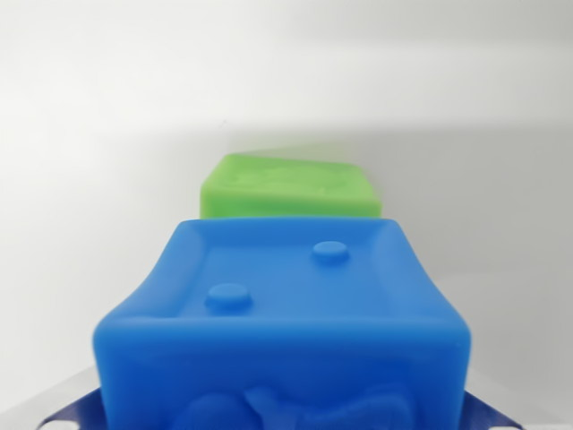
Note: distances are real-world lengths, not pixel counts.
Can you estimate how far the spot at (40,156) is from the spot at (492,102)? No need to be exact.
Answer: About 17 centimetres, straight-line.
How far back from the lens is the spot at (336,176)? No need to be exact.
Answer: Somewhere near 16 centimetres.
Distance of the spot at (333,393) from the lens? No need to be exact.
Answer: 7 centimetres, roughly.
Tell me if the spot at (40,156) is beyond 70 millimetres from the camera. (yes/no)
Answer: Yes
